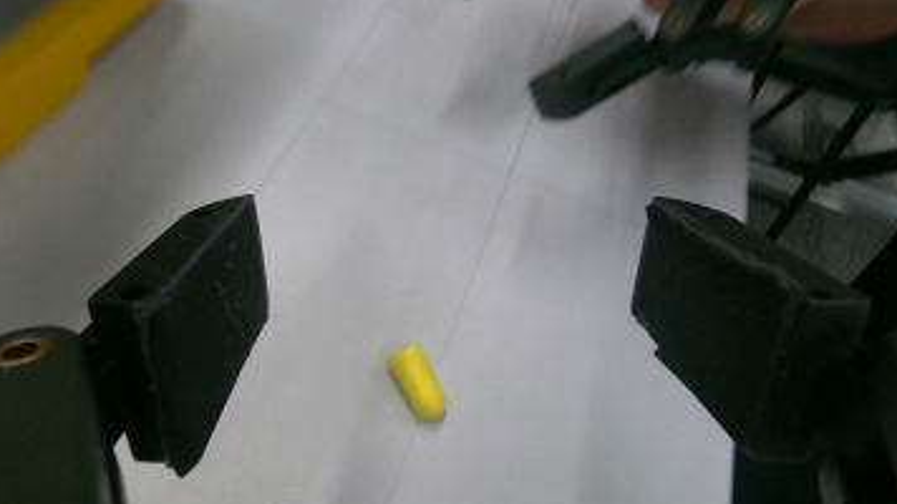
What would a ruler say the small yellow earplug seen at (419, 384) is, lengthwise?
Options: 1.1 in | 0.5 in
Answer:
1.1 in
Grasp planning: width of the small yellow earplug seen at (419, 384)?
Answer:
0.5 in
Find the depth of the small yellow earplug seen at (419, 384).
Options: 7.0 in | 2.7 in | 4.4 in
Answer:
7.0 in
